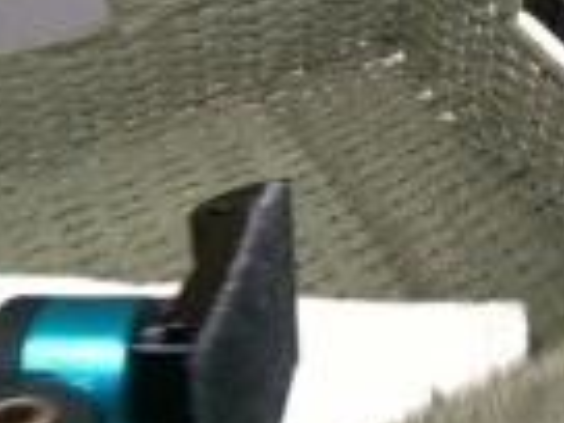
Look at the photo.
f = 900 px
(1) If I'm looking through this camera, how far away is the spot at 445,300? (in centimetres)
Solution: roughly 35.6 cm
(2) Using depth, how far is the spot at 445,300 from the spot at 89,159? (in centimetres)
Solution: roughly 17.9 cm
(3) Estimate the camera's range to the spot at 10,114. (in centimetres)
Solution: roughly 40.4 cm
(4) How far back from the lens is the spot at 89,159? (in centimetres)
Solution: roughly 43.0 cm
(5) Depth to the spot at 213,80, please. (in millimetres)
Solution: roughly 440 mm
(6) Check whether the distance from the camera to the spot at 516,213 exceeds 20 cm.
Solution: yep
